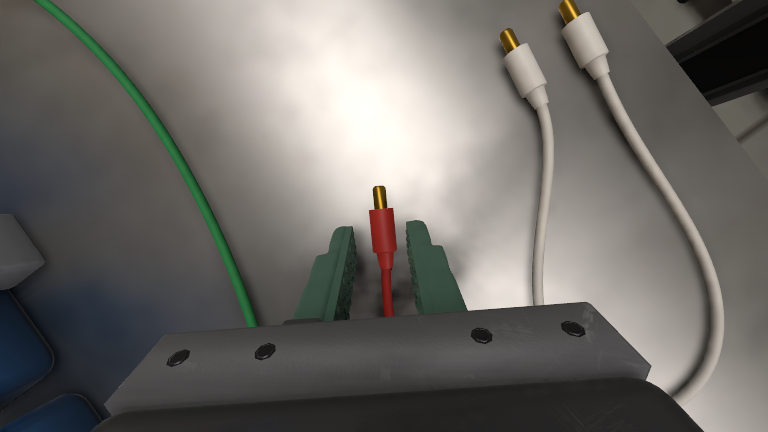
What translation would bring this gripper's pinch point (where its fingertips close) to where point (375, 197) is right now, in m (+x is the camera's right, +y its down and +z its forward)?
(-0.003, -0.024, 0.011)

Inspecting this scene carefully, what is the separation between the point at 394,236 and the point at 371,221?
1.6 cm

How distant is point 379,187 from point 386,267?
0.048 metres

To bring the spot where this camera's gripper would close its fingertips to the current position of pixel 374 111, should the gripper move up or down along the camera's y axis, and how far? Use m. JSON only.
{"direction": "up", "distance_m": 0.079}

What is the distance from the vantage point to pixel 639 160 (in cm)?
17.8

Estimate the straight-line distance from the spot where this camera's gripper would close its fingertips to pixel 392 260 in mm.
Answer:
19

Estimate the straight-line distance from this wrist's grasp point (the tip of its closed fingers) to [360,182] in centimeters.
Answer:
4.3

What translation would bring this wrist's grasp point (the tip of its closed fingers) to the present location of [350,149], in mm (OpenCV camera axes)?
(-20, -55, 22)

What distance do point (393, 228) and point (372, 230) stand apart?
1.3 centimetres

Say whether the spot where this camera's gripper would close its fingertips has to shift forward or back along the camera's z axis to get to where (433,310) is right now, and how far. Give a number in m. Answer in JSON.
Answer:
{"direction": "back", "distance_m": 0.069}

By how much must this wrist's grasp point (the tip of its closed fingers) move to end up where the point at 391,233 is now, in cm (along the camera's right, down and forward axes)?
(0.6, -0.3, 0.9)

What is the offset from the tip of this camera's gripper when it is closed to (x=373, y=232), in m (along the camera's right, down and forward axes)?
(-0.005, -0.003, 0.010)

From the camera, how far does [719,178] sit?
0.180 m

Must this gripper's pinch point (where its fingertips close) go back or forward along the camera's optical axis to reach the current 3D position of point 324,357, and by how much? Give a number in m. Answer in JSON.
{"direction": "back", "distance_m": 0.098}

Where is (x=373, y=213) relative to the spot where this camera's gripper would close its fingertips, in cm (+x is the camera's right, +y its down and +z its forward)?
(-0.4, -1.4, 0.8)

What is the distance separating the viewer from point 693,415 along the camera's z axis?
0.592 ft

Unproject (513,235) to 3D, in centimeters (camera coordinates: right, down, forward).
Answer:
(8.1, 1.2, 18.3)

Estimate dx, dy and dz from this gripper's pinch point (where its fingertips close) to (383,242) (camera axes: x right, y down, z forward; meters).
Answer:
(0.001, 0.003, 0.007)

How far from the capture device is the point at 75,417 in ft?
0.580

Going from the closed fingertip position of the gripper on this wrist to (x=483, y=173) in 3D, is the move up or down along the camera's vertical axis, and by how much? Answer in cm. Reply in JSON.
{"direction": "up", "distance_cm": 4.0}
